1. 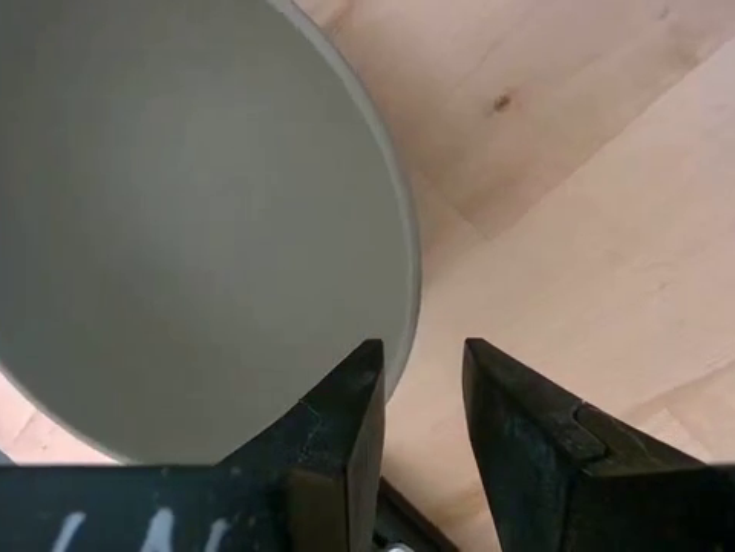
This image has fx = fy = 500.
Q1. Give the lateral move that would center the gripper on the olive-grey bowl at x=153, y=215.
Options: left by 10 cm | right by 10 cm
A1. left by 10 cm

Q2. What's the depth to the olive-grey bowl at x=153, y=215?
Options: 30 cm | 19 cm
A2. 19 cm

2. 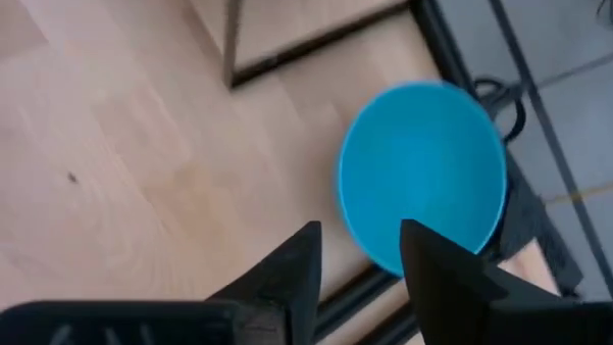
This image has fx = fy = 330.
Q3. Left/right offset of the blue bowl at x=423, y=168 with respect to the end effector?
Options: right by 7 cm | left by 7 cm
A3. right by 7 cm

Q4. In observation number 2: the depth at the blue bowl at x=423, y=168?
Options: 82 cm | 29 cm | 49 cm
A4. 29 cm

